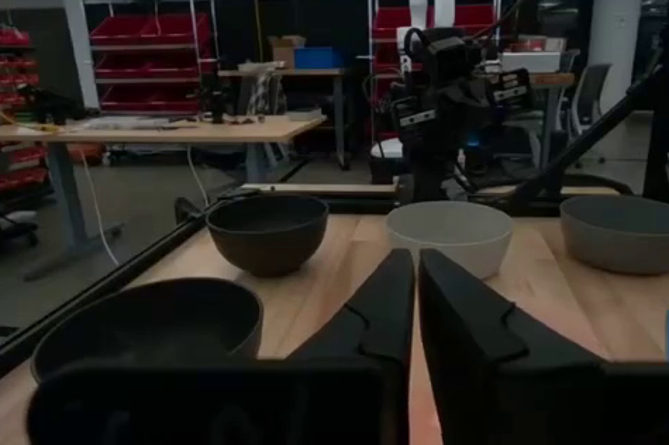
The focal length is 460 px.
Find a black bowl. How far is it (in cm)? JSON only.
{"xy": [175, 323], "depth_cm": 38.8}
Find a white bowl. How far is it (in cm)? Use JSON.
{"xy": [457, 227], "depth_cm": 65.5}
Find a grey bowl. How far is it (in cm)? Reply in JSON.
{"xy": [638, 241], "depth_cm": 52.6}
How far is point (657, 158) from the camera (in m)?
0.717
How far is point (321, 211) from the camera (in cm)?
58.9
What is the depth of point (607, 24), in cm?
490.5
